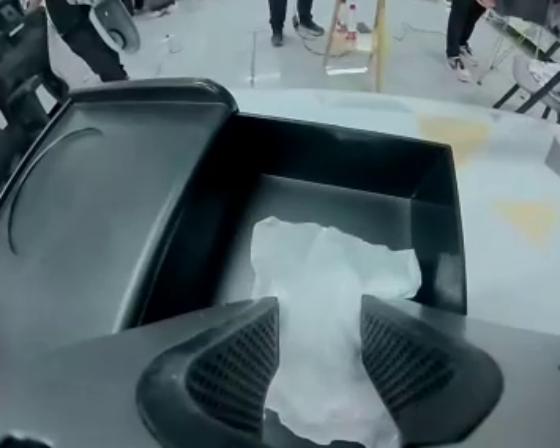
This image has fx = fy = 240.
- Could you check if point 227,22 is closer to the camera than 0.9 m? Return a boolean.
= False
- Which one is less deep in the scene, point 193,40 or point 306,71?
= point 306,71
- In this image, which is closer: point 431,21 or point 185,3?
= point 431,21
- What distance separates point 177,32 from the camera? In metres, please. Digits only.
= 2.14
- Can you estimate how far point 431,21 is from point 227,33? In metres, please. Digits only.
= 2.26
